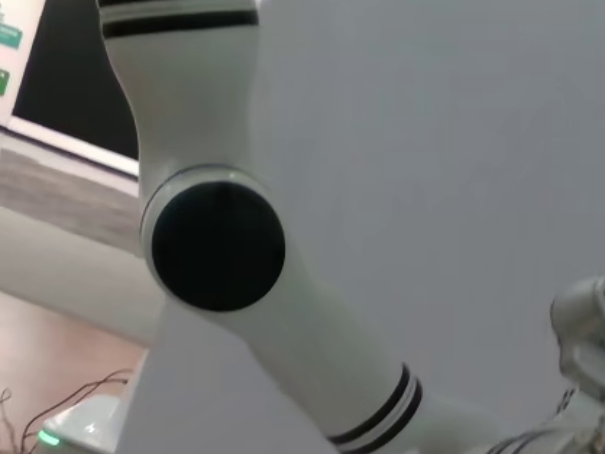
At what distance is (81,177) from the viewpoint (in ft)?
13.927

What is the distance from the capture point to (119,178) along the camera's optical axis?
162.62 inches

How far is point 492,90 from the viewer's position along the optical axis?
68.1 centimetres

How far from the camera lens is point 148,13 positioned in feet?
1.250

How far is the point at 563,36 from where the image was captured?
665 mm

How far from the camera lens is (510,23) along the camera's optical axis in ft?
2.216

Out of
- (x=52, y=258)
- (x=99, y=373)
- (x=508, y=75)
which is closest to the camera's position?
(x=508, y=75)

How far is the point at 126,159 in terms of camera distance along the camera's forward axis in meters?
4.116

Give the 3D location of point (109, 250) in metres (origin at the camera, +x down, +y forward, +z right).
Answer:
(0.107, 3.905, -0.835)

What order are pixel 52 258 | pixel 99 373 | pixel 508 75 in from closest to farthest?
pixel 508 75 → pixel 99 373 → pixel 52 258

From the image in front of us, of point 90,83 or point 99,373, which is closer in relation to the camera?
point 99,373

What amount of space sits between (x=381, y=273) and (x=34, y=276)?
3.193m

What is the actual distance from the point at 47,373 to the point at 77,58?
186.7 centimetres

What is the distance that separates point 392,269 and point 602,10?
0.254 m

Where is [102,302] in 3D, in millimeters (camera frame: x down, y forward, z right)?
(313, 3656, -813)

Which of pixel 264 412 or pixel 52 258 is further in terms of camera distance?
pixel 52 258

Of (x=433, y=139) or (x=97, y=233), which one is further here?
(x=97, y=233)

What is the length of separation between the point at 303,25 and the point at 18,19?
400.9cm

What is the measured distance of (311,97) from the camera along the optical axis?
72.0cm

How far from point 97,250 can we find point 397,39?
333.6cm

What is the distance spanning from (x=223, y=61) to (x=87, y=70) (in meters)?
3.919

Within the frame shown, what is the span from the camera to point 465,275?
69.3cm

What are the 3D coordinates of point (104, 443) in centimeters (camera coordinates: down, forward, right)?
(46.9, 192.6, -42.5)
